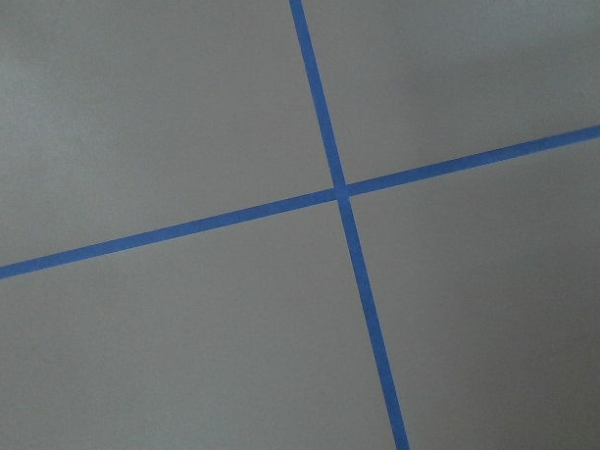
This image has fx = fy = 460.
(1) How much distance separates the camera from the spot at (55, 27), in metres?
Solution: 0.391
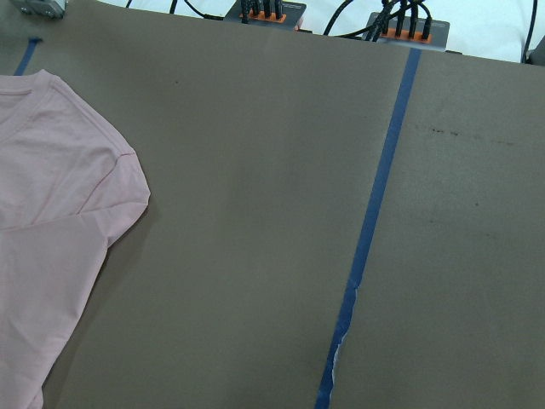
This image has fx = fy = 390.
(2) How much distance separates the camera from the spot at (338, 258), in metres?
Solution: 0.317
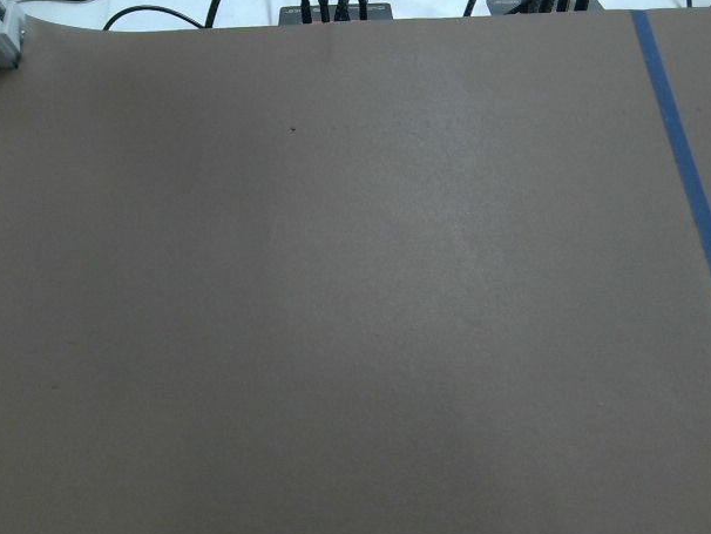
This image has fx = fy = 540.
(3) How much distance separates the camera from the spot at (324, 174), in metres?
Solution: 0.295
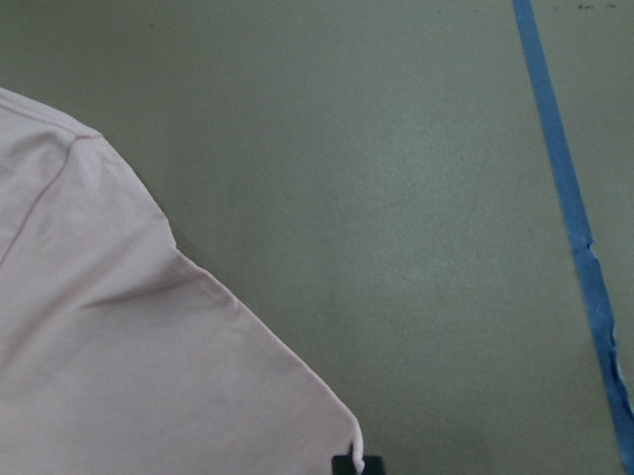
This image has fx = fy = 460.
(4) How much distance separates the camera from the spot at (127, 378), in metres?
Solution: 0.183
